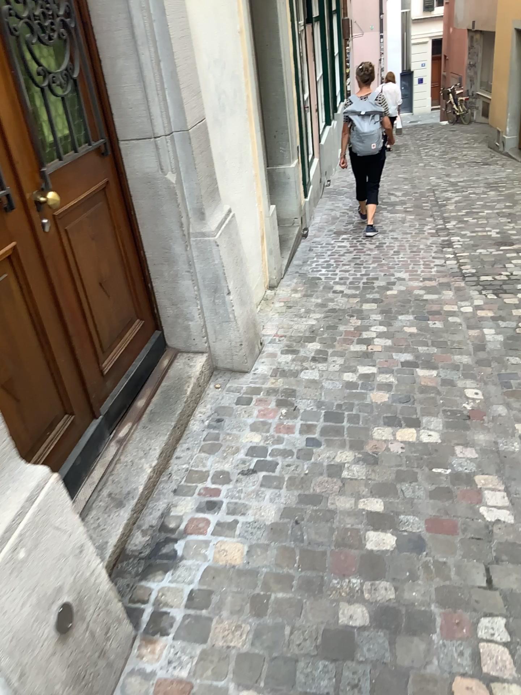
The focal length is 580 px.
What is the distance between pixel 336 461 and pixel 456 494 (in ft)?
1.58

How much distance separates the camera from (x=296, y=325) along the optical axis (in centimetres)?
373

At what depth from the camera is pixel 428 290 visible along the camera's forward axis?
13.9 ft

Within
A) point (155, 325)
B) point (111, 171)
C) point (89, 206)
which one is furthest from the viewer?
point (155, 325)

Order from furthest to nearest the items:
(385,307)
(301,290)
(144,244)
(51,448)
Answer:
(301,290), (385,307), (144,244), (51,448)

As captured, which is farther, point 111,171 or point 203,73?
point 203,73

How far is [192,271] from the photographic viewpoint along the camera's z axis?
2906mm

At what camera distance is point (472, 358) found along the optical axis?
3.19 meters

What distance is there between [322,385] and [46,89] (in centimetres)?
181

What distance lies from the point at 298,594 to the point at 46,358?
3.82ft

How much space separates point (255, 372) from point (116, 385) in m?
0.82

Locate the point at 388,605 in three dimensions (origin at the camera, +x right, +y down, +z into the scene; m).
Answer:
(0.39, 0.80, 1.74)

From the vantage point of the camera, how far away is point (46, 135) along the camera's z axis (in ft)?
6.81

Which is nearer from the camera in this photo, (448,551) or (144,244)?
(448,551)

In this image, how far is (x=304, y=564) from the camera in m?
1.91

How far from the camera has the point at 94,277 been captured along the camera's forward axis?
7.91 ft

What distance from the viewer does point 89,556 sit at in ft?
4.97

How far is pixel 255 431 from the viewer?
2.63m

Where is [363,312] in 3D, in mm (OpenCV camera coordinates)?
(704, -187, 3895)

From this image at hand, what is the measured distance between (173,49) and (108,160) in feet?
1.80

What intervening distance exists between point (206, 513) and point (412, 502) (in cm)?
77

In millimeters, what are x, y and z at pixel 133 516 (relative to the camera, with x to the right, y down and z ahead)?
(-470, 654, 2148)

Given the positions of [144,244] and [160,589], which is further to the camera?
[144,244]
